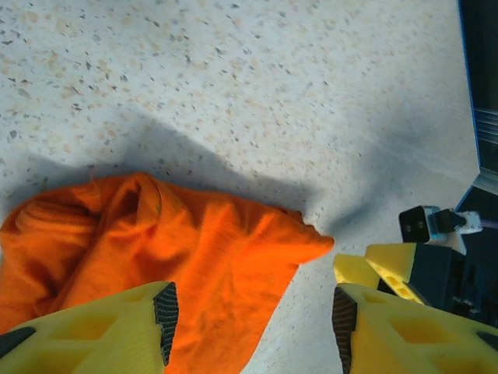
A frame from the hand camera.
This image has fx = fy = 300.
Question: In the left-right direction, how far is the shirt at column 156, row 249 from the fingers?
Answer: 5.3 cm to the left

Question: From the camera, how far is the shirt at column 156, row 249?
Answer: 16.5 cm

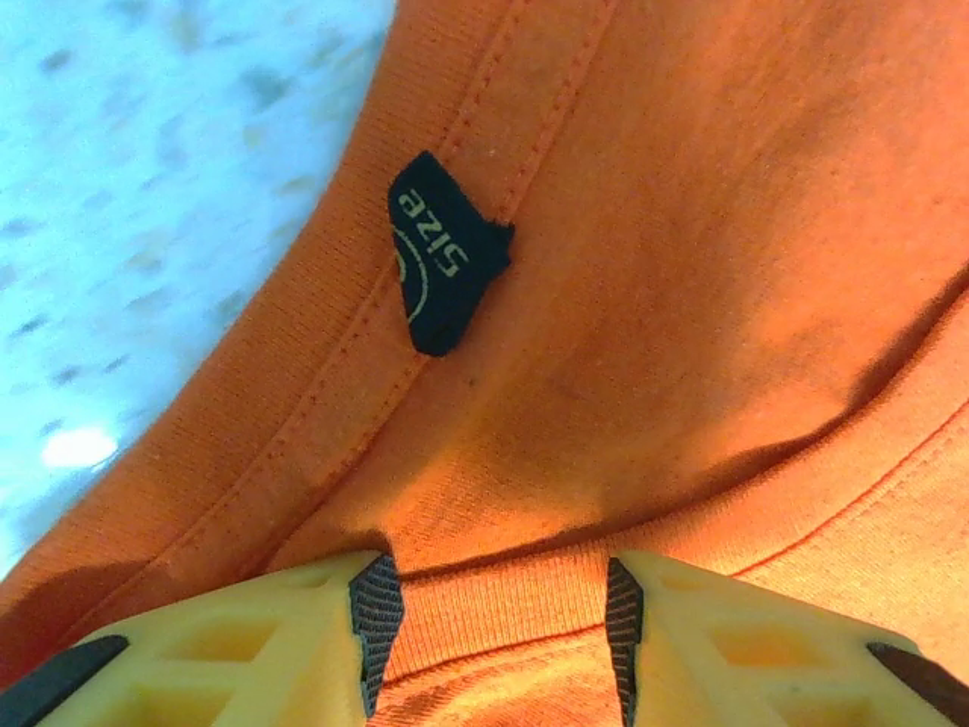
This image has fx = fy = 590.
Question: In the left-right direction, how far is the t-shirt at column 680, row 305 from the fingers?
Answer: 2.7 cm to the right

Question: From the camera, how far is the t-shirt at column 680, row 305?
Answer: 8.6 cm

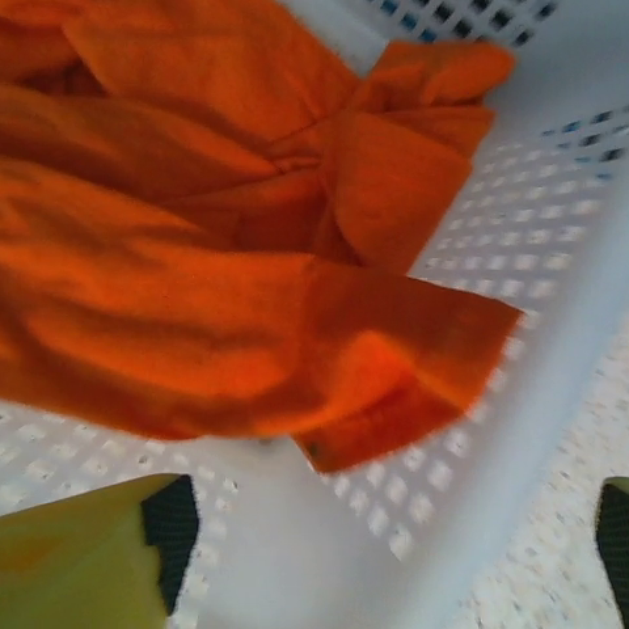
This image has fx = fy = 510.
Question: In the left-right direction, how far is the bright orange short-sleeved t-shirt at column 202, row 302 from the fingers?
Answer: 5.9 cm to the left

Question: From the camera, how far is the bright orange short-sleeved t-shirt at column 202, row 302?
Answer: 15.7 cm

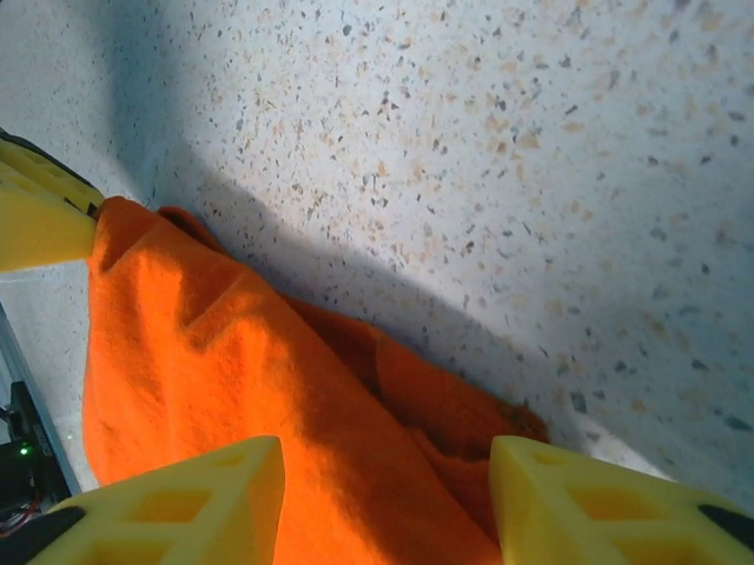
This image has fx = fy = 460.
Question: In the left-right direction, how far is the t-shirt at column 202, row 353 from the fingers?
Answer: 5.7 cm to the left

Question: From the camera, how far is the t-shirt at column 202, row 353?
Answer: 14.4 cm

